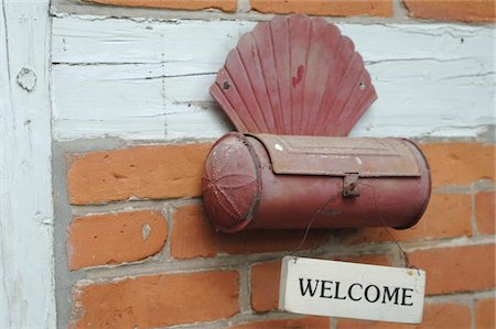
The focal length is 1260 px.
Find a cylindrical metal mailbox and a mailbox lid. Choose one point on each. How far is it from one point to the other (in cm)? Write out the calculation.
Cylindrical metal mailbox: at (314, 183), depth ~ 182.2 cm
Mailbox lid: at (341, 156), depth ~ 185.6 cm
Difference in the image plane ~ 5.6 cm
Depth difference = 185.6 - 182.2 = 3.4 cm
Total distance = sqrt(difference in the image plane**2 + depth difference**2) = sqrt(5.6**2 + 3.4**2) = 6.6 cm
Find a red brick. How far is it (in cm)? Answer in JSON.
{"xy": [233, 244], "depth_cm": 193.3}
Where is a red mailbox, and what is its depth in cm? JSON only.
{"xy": [304, 139], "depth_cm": 187.6}
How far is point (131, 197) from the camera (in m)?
1.861
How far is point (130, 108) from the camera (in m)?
1.857
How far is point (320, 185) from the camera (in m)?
1.826
